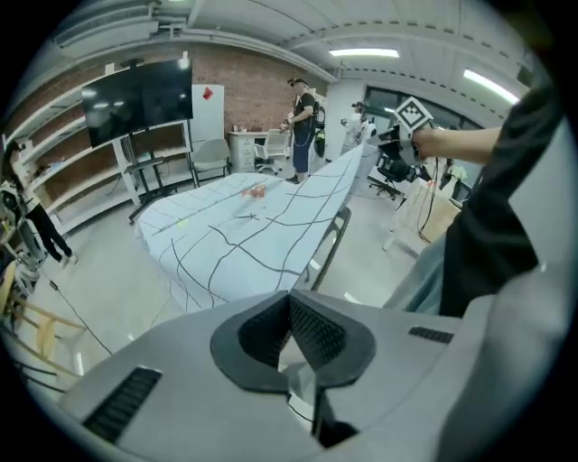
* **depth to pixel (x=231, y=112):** 2.09 m
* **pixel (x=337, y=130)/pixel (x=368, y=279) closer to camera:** pixel (x=368, y=279)
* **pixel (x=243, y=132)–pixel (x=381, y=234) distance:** 3.04 m
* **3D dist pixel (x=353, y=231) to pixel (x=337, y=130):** 3.72 m
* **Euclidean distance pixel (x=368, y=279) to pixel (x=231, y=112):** 3.41 m
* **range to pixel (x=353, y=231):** 1.50 m
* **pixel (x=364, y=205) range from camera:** 2.06 m
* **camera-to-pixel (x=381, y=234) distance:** 1.53 m
